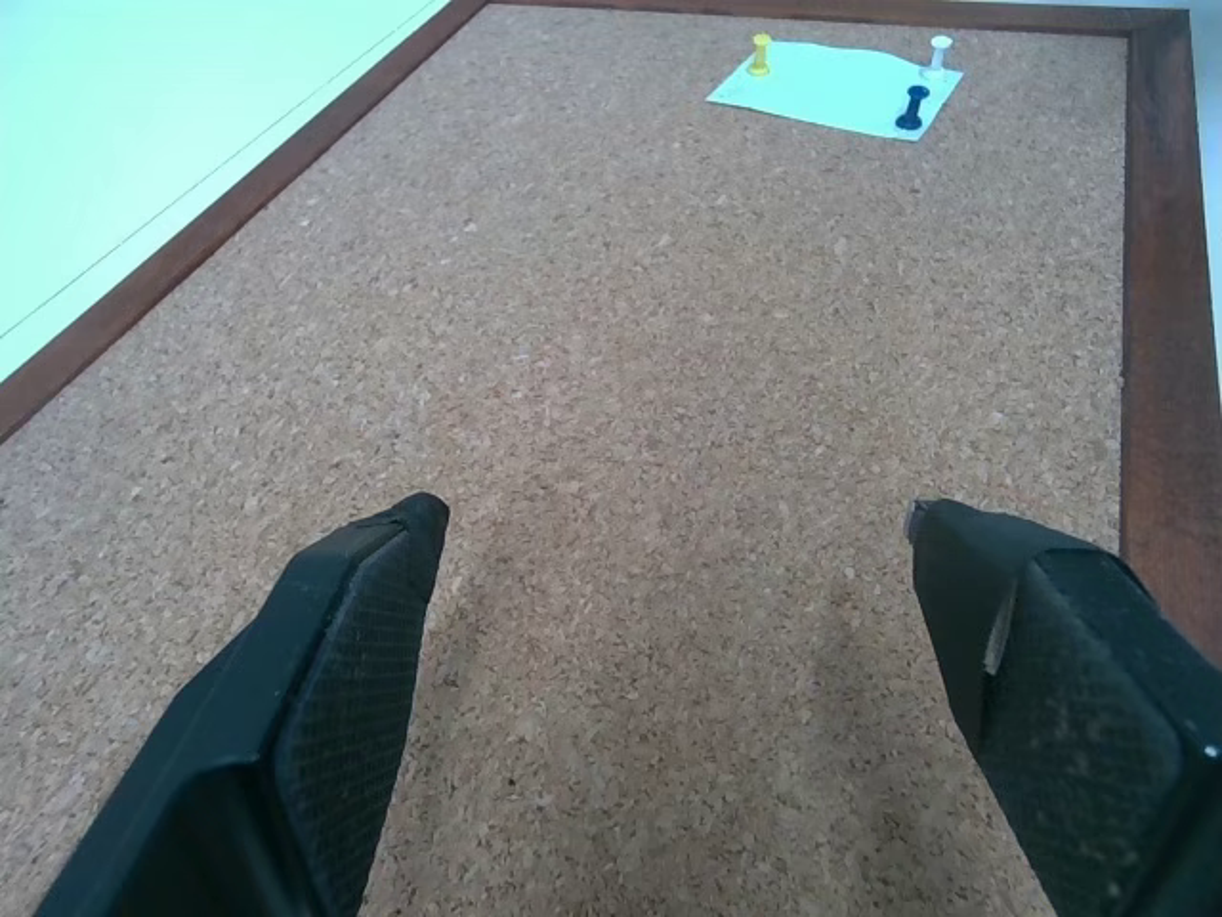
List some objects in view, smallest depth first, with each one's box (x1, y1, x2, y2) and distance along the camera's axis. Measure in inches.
cork board: [0, 8, 1125, 915]; 7.2 in
dark blue push pin: [895, 86, 930, 130]; 9.4 in
white push pin: [920, 34, 953, 80]; 10.1 in
light green paper: [706, 42, 962, 141]; 10.2 in
yellow push pin: [747, 32, 771, 76]; 10.7 in

